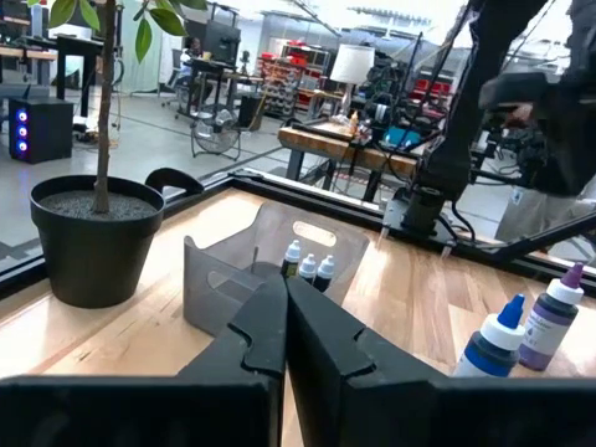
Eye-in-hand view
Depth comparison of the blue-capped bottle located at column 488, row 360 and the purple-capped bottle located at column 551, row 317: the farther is the purple-capped bottle.
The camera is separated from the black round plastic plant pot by 34.2 centimeters.
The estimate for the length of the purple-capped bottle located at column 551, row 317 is 12.3 centimeters.
